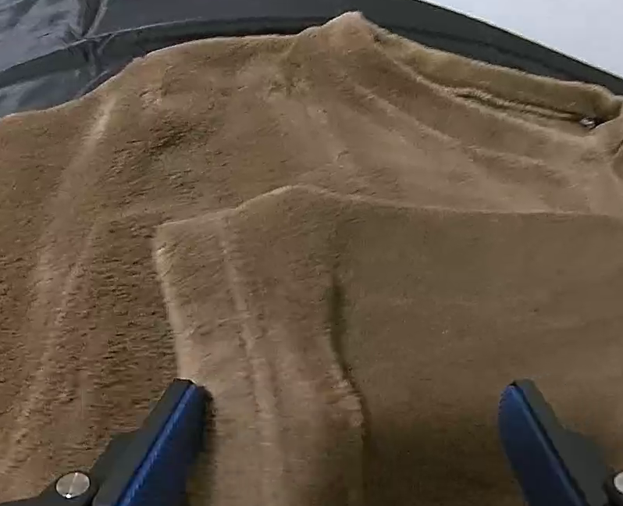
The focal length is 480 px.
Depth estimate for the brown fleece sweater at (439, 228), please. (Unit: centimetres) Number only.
18.2
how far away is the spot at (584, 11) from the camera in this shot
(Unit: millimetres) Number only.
794
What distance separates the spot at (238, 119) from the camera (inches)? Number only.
7.8
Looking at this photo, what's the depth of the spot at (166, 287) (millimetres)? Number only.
129
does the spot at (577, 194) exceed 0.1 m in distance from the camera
Yes.
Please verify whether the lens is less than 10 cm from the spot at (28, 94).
No.
